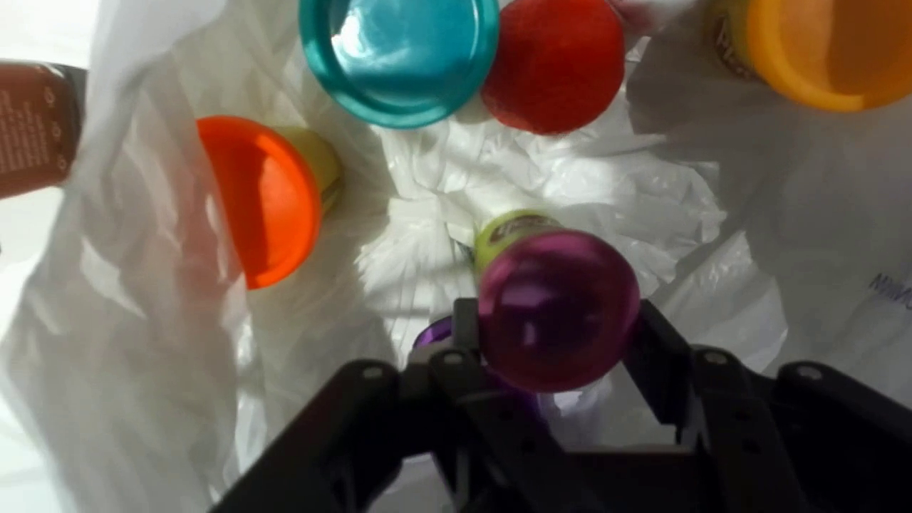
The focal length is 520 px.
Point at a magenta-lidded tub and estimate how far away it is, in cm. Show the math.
Pixel: (559, 314)
Edges: (478, 306), (639, 293)
Apparent size = sqrt((639 - 478)^2 + (306 - 293)^2) = 162 px
Physical size: about 4.6 cm
Distance = focal length * physical size / apparent size = 520 * 4.6 / 162 = 14.8 cm
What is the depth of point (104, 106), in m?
0.100
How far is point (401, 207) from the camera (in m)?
0.196
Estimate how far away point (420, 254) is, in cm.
20.2
